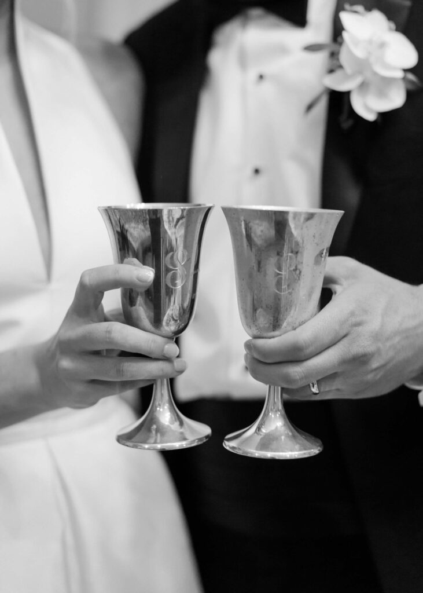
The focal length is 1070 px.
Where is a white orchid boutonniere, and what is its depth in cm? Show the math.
Location: (371, 62)
Endpoints: (353, 6), (385, 111)
Size in the image = √((385 − 353)² + (111 − 6)²) = 110 px
Actual size ≈ 8.5 cm
Distance = focal length × actual size / size in the image = 1070 × 8.5 / 110 = 82.7 cm
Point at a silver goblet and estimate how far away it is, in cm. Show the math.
Location: (277, 304)
Endpoints: (270, 457), (280, 208)
Size in the image = √((280 − 270)² + (457 − 208)²) = 249 px
Actual size ≈ 15.7 cm
Distance = focal length × actual size / size in the image = 1070 × 15.7 / 249 = 67.5 cm
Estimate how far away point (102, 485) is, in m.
0.832
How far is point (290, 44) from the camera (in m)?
0.912
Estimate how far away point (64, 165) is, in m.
0.861
